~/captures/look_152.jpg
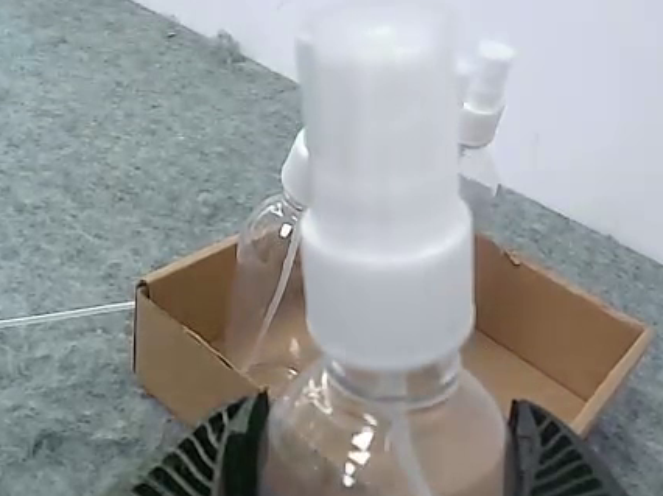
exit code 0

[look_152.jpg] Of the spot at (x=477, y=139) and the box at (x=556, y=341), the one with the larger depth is the box at (x=556, y=341).
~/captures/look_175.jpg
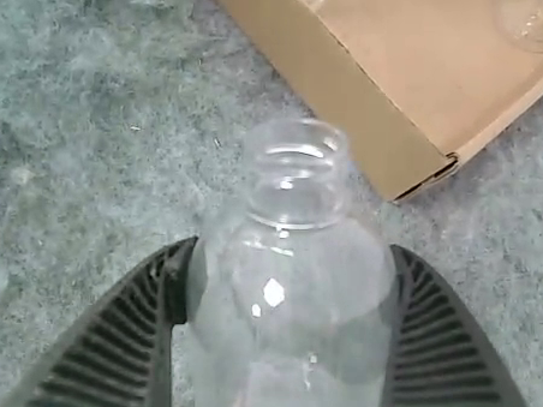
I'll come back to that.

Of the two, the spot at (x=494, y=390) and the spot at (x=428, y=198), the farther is the spot at (x=428, y=198).
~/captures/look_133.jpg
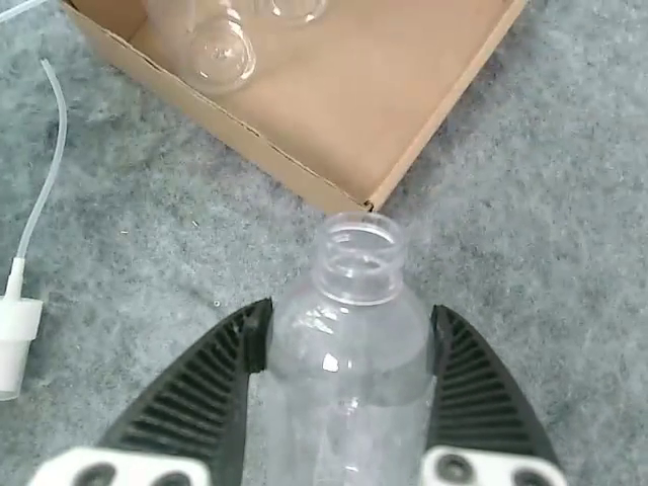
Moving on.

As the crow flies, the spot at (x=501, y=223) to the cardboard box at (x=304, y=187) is 10.5 cm.
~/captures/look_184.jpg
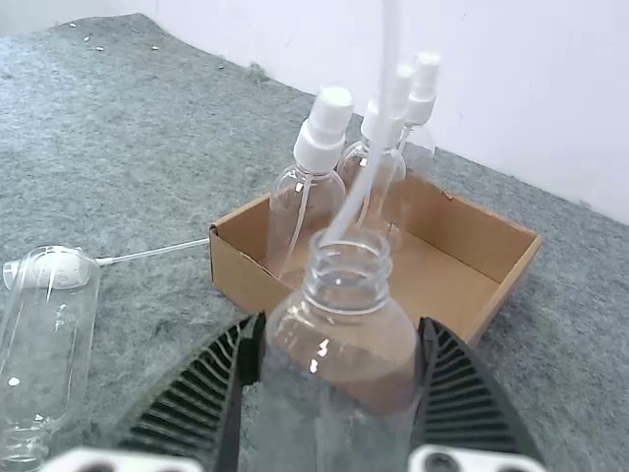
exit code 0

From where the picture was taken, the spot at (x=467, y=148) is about 46.7 cm away.
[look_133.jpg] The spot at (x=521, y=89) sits 24.5 cm from the camera.
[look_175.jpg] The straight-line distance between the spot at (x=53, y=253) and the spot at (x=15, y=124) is 5.2 cm.
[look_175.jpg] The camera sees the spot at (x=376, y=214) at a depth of 22.4 cm.
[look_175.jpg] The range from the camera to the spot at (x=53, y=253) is 19.7 cm.
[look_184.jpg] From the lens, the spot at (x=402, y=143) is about 28.3 cm away.
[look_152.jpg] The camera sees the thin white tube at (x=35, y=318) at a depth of 30.7 cm.
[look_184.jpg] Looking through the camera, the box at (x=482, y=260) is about 33.0 cm away.
